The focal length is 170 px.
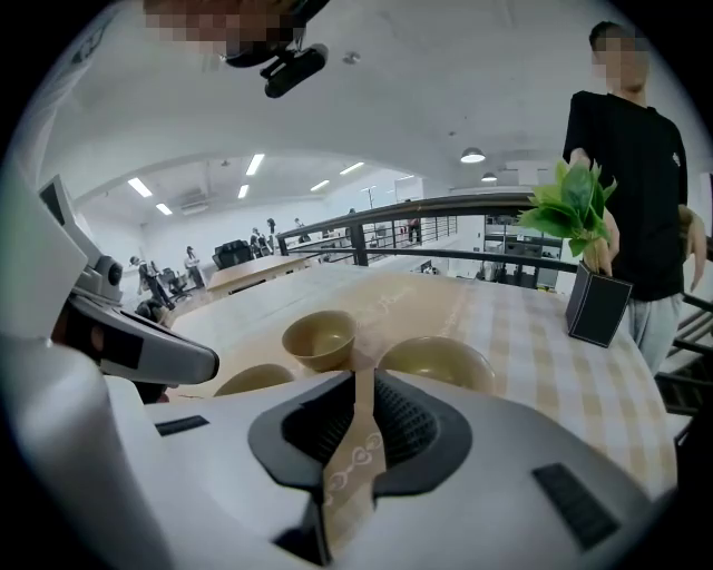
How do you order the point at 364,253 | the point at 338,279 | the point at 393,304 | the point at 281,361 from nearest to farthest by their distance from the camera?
the point at 281,361 → the point at 393,304 → the point at 338,279 → the point at 364,253

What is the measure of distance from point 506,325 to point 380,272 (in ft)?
1.473

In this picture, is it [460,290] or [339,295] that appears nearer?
[460,290]

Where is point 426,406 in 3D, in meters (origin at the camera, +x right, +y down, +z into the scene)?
(0.028, 0.052, 0.059)

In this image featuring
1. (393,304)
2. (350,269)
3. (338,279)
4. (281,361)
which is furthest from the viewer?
(350,269)

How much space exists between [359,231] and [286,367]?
89.7 centimetres

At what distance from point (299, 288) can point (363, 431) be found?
1.713ft

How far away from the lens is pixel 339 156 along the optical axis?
7.734 ft

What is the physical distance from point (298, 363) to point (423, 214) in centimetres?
71.6

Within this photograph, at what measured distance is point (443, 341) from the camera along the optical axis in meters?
0.193

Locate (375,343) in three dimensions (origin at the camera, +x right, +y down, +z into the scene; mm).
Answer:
(25, 98, 268)

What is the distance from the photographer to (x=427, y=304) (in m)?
0.357

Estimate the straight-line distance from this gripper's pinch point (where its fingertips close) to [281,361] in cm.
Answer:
20.6

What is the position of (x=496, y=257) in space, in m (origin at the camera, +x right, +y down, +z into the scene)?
(0.514, -0.101, 0.531)

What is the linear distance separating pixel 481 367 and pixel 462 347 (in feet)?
0.107

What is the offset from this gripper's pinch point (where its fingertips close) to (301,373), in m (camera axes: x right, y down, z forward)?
(-0.080, 0.078, 0.116)

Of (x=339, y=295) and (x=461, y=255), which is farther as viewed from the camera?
(x=461, y=255)

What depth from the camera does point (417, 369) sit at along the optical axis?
0.197 metres

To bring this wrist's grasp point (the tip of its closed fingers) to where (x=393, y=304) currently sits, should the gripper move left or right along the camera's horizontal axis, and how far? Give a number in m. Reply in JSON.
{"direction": "right", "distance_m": 0.084}

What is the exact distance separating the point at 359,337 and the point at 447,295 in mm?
242

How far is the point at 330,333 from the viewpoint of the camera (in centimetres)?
28.0

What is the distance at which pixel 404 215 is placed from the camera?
0.741m

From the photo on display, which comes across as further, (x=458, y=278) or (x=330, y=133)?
(x=330, y=133)

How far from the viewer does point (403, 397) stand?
0.233ft

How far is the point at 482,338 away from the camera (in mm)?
227

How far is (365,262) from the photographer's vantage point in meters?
1.061

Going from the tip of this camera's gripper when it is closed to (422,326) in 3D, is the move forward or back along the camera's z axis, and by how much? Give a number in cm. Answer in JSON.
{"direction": "forward", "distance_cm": 18.2}
